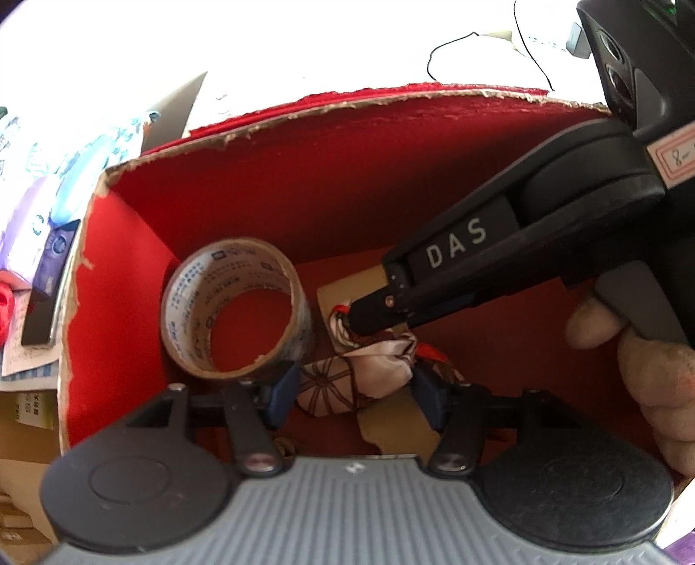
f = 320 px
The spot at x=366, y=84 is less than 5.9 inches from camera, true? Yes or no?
No.
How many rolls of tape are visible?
One
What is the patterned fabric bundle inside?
A red box
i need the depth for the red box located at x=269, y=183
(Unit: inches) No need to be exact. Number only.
6
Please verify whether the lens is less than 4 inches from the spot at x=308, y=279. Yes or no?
No.
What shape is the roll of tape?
It is a round, hollow ring.
